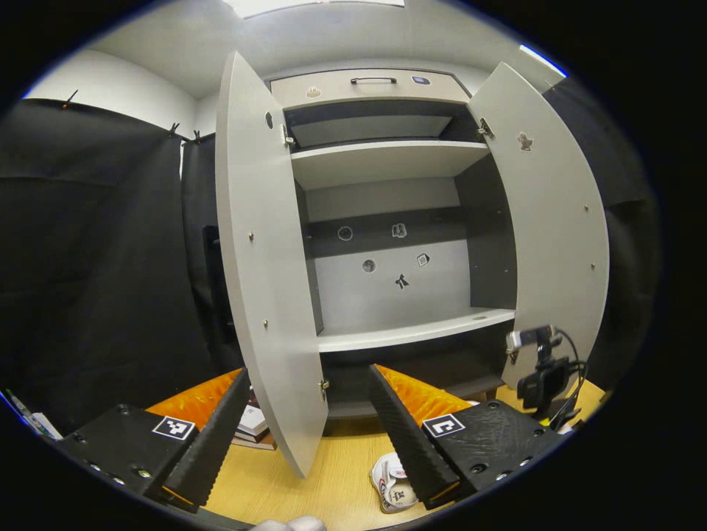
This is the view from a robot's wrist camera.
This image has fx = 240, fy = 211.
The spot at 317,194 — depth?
70.3 centimeters
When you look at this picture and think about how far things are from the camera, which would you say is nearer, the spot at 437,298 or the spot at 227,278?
The spot at 227,278
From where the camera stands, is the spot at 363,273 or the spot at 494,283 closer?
The spot at 494,283
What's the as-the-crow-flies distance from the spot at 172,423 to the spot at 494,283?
69.0 centimeters
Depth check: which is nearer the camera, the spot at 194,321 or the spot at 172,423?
The spot at 172,423
